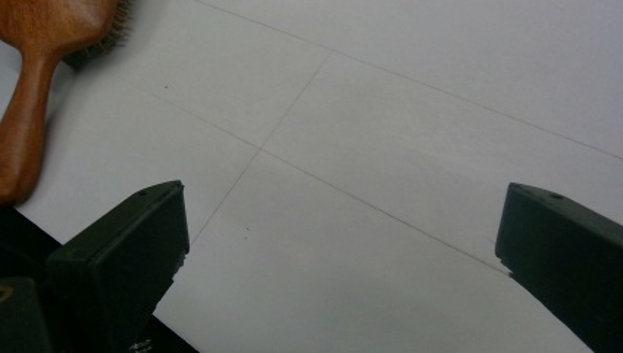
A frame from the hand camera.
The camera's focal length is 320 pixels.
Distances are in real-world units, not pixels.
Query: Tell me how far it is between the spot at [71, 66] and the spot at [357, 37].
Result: 22.2 cm
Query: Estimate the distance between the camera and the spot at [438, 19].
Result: 23.5 cm
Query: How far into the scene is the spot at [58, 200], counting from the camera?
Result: 19.9 cm
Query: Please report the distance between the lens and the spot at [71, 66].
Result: 24.6 cm
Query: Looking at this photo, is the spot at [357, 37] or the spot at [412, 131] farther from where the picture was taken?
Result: The spot at [357, 37]
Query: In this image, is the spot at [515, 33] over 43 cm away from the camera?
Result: Nope
